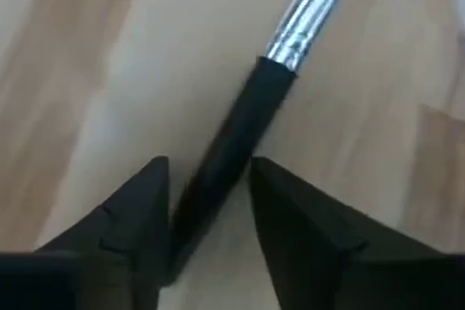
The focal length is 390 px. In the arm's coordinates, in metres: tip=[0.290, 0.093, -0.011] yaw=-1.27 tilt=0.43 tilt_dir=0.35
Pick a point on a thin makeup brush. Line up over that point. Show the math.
Thin makeup brush: pixel (300, 26)
Spot straight below the gripper: (212, 176)
Gap right in the image ≈ 0.026 m
Gap up in the image ≈ 0.042 m
Image right, in the arm's axes = (cos(yaw), sin(yaw)) = (cos(-1.27), sin(-1.27)) = (0.296, -0.955)
Image up, in the arm's axes = (-sin(yaw), cos(yaw)) = (0.955, 0.296)
Move = gap right · image right + gap up · image up = 0.026 · (0.296, -0.955) + 0.042 · (0.955, 0.296) = (0.048, -0.012) m
Target = tip + move = (0.290, 0.093) + (0.048, -0.012) = (0.338, 0.081) m
Distance to move = √(0.048² + (-0.012)²) = 0.049 m
Already lined up (within 0.02 m)? 0.049 ≥ 0.02, so no
